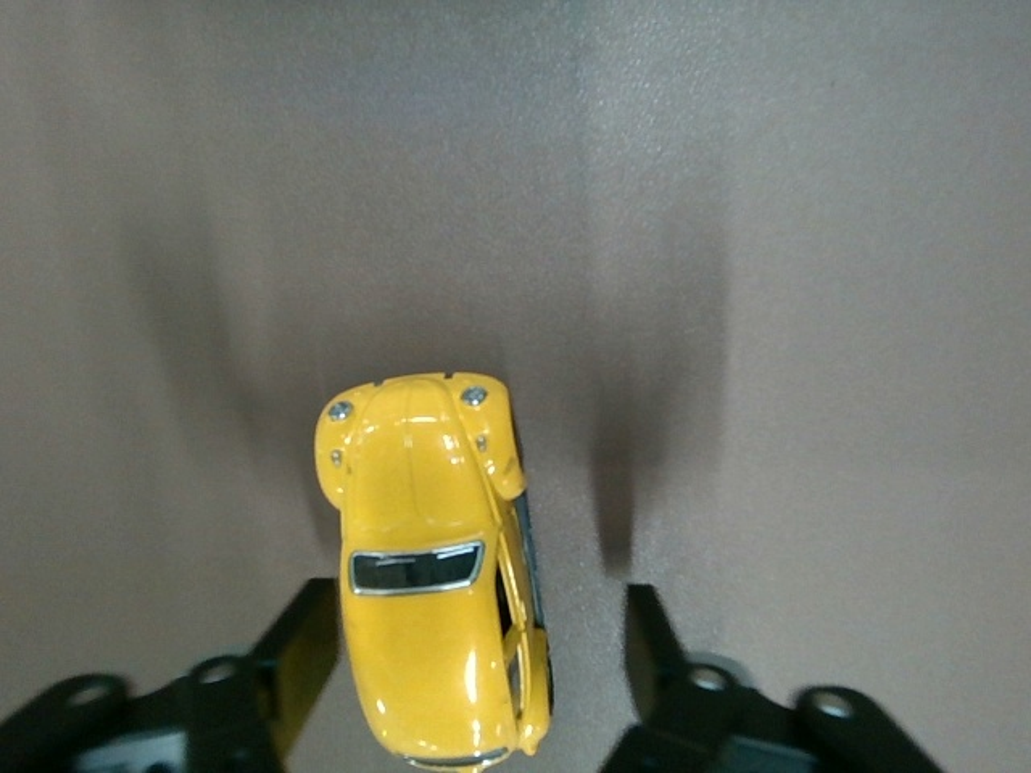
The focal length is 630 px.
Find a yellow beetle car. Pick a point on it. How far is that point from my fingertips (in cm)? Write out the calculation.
Where the fingertips would meet: at (481, 629), depth: about 16.4 cm
Yellow beetle car: at (416, 451), depth: about 13.9 cm
Forward = object depth - fingertip depth = 13.9 - 16.4 = -2.5 cm
Right of the fingertips: about -1.3 cm
Down from the fingertips: about -4.9 cm
Distance = sqrt(forward^2 + right^2 + down^2) = sqrt((-2.5)^2 + (-1.3)^2 + (-4.9)^2) = 5.7 cm
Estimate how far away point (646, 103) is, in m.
0.140
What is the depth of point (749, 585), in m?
0.166
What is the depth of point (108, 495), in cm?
17.2
